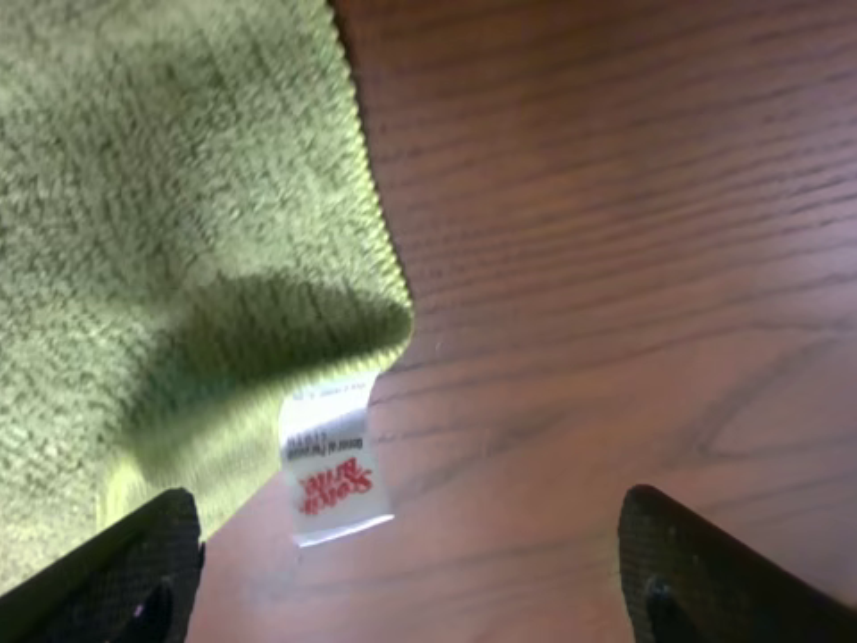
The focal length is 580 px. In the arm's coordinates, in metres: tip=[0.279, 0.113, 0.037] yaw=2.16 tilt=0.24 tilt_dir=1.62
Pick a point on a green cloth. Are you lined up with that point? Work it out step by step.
Green cloth: at (118, 268)
Going straight down, the gripper lands at: (359, 356)
Offset right in the image ≈ -0.047 m
Offset up in the image ≈ 0.028 m
Image right, in the arm's axes = (cos(yaw), sin(yaw)) = (cos(2.16), sin(2.16)) = (-0.556, 0.831)
Image up, in the arm's axes = (-sin(yaw), cos(yaw)) = (-0.831, -0.556)
Move = offset right · image right + offset up · image up = -0.047 · (-0.556, 0.831) + 0.028 · (-0.831, -0.556) = (0.003, -0.055) m
Goal = tip + move = (0.279, 0.113) + (0.003, -0.055) = (0.282, 0.058) m
Length of the move = √(0.003² + (-0.055)²) = 0.055 m
Lined up (within 0.02 m)? 0.055 ≥ 0.02, so no
